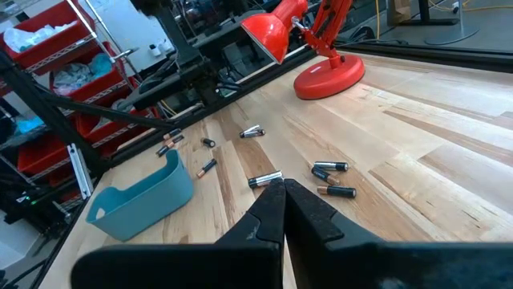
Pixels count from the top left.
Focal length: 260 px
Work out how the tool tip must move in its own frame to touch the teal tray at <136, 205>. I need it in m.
0.185 to the left / 0.149 down / 0.213 forward
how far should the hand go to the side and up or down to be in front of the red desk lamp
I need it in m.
0.123 to the right / 0.005 up
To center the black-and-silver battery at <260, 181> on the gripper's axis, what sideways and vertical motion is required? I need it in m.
0.011 to the left / 0.117 down
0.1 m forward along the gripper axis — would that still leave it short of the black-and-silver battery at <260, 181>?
Yes.
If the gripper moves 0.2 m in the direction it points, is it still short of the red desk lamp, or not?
Yes.
